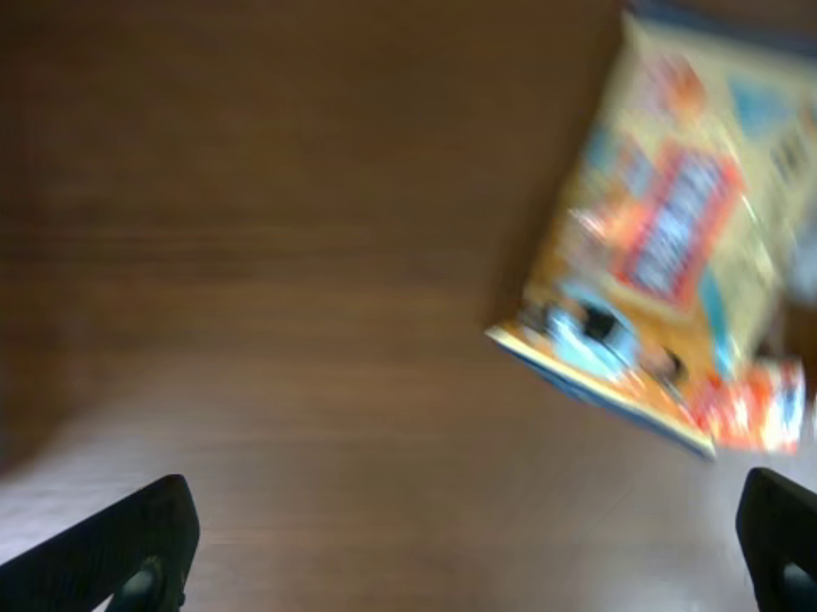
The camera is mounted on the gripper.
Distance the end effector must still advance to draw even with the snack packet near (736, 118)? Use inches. Along the gripper's pointing direction, the snack packet near (736, 118) lies ahead of the fingertips by 9.5 in.
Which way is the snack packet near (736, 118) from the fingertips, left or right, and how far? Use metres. To be in line with the snack packet near (736, 118), the fingertips should slide 0.144 m to the right.
